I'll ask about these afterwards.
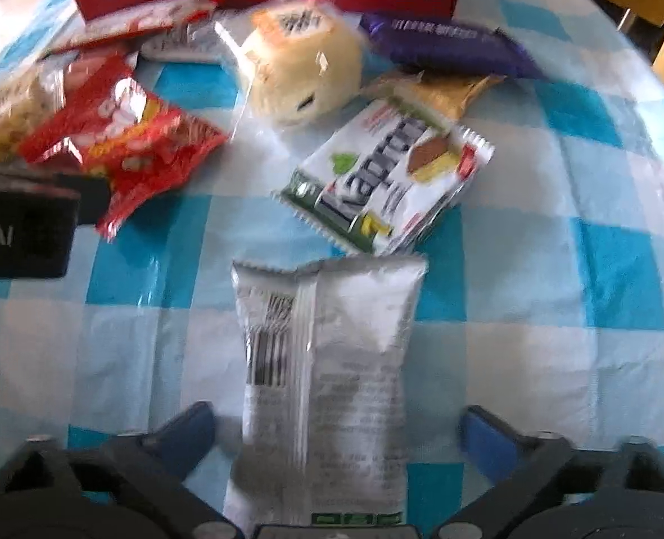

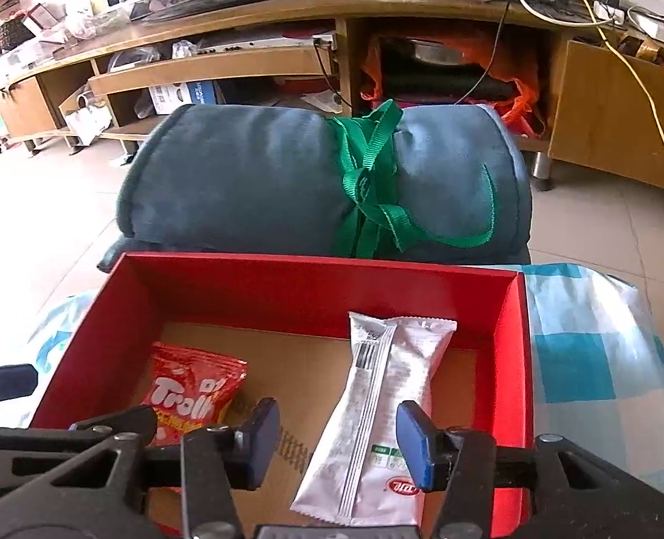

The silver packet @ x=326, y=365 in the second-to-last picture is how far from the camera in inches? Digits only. 5.1
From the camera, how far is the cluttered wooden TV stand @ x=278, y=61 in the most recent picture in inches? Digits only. 28.5
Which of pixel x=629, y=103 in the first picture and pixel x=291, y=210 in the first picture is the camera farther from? pixel x=629, y=103 in the first picture
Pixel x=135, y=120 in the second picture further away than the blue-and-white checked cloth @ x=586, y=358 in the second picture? yes
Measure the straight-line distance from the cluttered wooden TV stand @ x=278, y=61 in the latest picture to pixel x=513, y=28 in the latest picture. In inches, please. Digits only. 18.7
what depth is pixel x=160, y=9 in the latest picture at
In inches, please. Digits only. 41.9
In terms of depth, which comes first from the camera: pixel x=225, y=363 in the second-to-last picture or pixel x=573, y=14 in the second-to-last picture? pixel x=225, y=363 in the second-to-last picture
